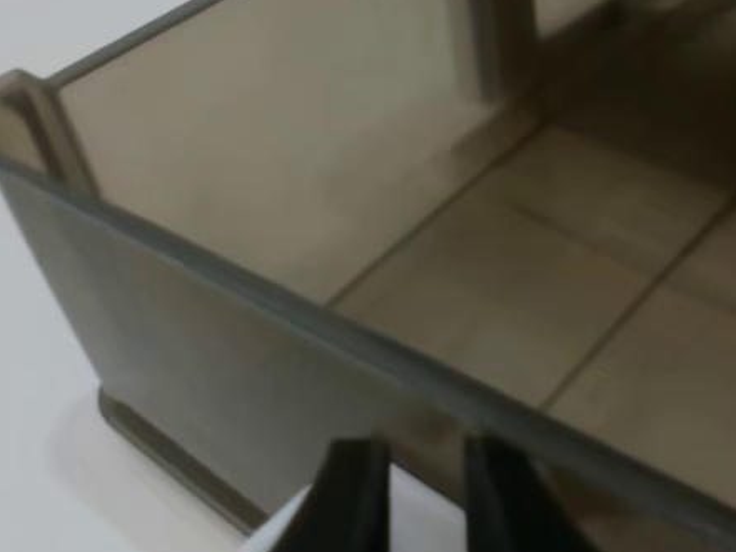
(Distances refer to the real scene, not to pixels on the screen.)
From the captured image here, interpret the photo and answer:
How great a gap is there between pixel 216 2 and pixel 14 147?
57 mm

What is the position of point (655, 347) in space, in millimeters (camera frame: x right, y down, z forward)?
(72, 18, 254)

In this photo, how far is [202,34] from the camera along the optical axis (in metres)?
0.237

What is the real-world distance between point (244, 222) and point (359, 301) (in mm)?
40

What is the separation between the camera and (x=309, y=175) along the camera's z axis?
0.279 metres

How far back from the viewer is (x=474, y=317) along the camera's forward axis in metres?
0.271

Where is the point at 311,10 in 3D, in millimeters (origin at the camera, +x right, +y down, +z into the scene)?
(-14, -67, 256)

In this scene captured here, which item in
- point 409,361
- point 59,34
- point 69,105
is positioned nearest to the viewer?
point 409,361

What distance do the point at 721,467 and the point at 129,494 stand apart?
133 millimetres

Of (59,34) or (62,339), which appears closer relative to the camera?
(62,339)

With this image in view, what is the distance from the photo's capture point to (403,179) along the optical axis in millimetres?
302

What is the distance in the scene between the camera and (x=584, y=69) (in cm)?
33.8

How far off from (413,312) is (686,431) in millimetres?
79

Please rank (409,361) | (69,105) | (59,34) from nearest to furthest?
(409,361), (69,105), (59,34)

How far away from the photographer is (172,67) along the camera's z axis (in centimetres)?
23.5

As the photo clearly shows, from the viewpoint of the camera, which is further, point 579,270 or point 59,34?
point 59,34

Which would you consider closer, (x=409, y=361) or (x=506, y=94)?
(x=409, y=361)

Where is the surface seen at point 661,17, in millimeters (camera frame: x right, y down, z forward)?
(103, -91, 353)

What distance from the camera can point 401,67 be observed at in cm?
28.7

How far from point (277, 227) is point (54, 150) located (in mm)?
69

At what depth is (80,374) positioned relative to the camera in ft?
0.887

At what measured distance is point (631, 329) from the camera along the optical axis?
25.9 cm

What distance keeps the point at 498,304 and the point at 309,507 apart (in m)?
0.182
